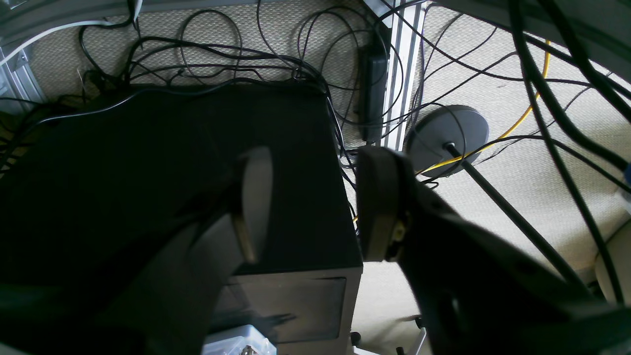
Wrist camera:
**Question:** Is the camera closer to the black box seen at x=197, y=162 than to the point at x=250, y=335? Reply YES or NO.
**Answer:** NO

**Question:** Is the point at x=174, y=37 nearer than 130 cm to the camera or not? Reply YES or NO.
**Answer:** YES

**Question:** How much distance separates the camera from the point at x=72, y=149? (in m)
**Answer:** The point at x=72, y=149 sits about 0.411 m away.

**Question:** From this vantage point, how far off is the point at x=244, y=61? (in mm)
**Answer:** That's 584 mm.

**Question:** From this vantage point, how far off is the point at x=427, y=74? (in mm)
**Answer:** Estimated at 650 mm.

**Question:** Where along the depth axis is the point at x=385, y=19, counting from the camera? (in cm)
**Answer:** Approximately 52.8 cm.

